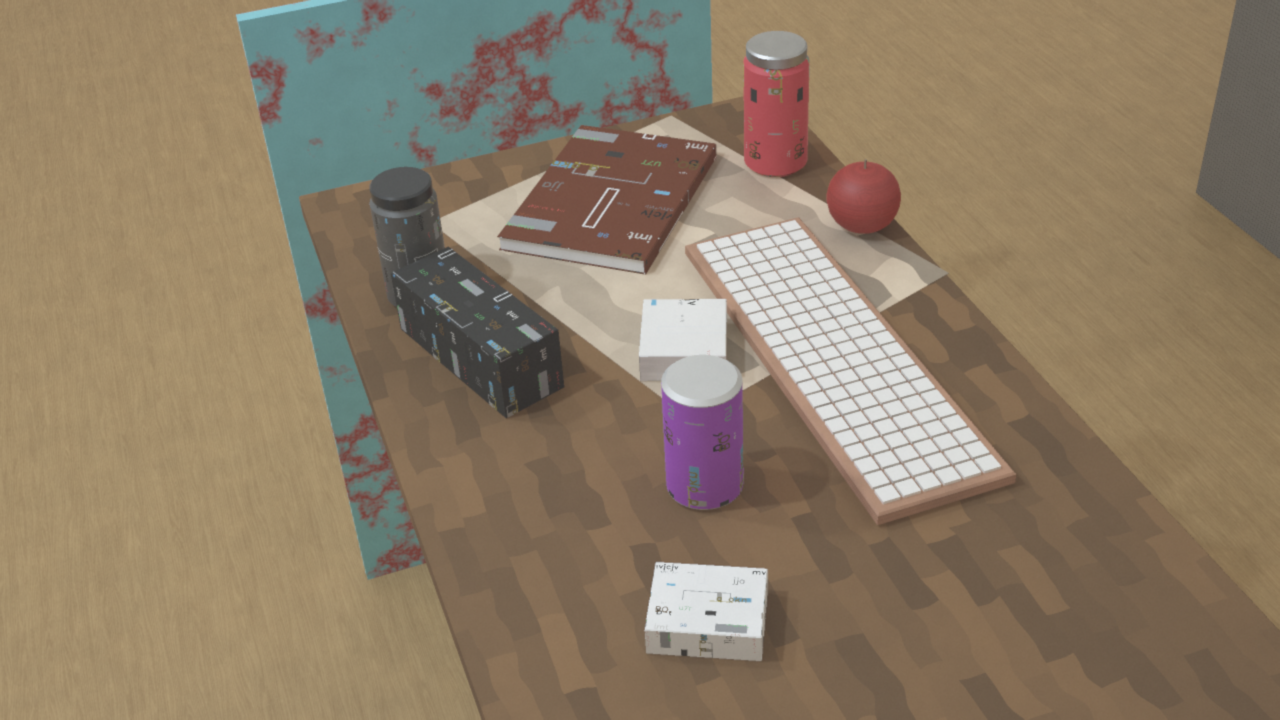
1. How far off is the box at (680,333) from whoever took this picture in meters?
1.42 m.
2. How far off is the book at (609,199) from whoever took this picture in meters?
1.64 m.
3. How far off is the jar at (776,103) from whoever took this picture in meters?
1.63 m.
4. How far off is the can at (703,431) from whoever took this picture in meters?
1.22 m.
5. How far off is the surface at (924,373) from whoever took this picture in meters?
1.39 m.
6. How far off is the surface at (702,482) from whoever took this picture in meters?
1.26 m.
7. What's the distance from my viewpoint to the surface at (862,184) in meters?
Depth: 1.55 m.
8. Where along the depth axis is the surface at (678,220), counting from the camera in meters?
It's 1.63 m away.
